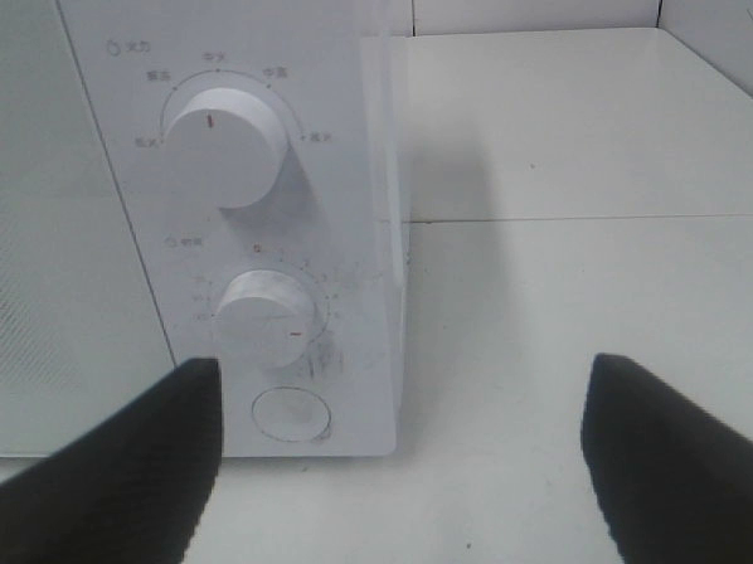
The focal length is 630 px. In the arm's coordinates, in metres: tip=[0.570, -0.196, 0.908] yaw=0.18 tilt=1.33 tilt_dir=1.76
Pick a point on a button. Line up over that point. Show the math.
Button: pixel (291, 414)
Where the gripper would land: below the picture
Gap right in the picture ≈ -0.049 m
Gap up in the picture ≈ 0.111 m
Picture right, in the arm's axes = (cos(yaw), sin(yaw)) = (cos(0.18), sin(0.18)) = (0.984, 0.179)
Picture up, in the arm's axes = (-sin(yaw), cos(yaw)) = (-0.179, 0.984)
Move = gap right × picture right + gap up × picture up = -0.049 × (0.984, 0.179) + 0.111 × (-0.179, 0.984) = (-0.068, 0.100) m
Target = tip + move = (0.570, -0.196) + (-0.068, 0.100) = (0.502, -0.096) m
Distance to move = √((-0.068)² + 0.100²) = 0.121 m
Lined up already (within 0.02 m)? 0.121 ≥ 0.02, so no
